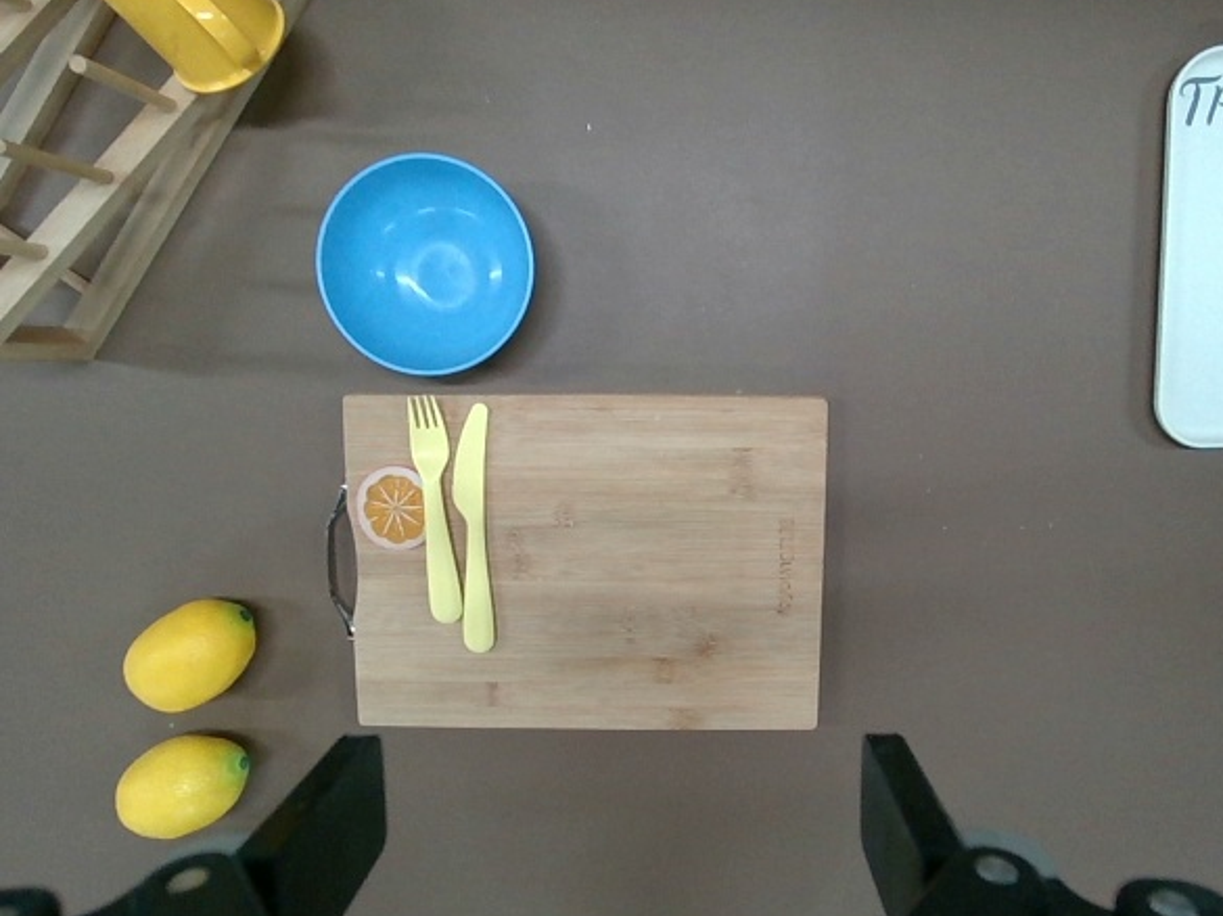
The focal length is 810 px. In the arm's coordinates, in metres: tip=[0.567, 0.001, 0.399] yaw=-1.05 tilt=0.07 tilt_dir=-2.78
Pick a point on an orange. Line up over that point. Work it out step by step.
Orange: pixel (387, 505)
Spot straight below the gripper: (667, 448)
Offset right in the image ≈ -0.191 m
Offset up in the image ≈ -0.036 m
Image right, in the arm's axes = (cos(yaw), sin(yaw)) = (cos(-1.05), sin(-1.05)) = (0.498, -0.867)
Image up, in the arm's axes = (-sin(yaw), cos(yaw)) = (0.867, 0.498)
Move = offset right · image right + offset up · image up = -0.191 · (0.498, -0.867) + (-0.036) · (0.867, 0.498) = (-0.126, 0.148) m
New position = tip + move = (0.567, 0.001) + (-0.126, 0.148) = (0.441, 0.149) m
Distance to move = √((-0.126)² + 0.148²) = 0.194 m
Lined up before moving (within 0.02 m)? 0.194 ≥ 0.02, so no
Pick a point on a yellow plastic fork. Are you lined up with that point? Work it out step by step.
Yellow plastic fork: pixel (429, 446)
Spot straight below the gripper: (667, 448)
Offset right in the image ≈ -0.160 m
Offset up in the image ≈ 0.005 m
Image right, in the arm's axes = (cos(yaw), sin(yaw)) = (cos(-1.05), sin(-1.05)) = (0.498, -0.867)
Image up, in the arm's axes = (-sin(yaw), cos(yaw)) = (0.867, 0.498)
Move = offset right · image right + offset up · image up = -0.160 · (0.498, -0.867) + 0.005 · (0.867, 0.498) = (-0.075, 0.141) m
New position = tip + move = (0.567, 0.001) + (-0.075, 0.141) = (0.492, 0.142) m
Distance to move = √((-0.075)² + 0.141²) = 0.160 m
Lined up (within 0.02 m)? 0.160 ≥ 0.02, so no
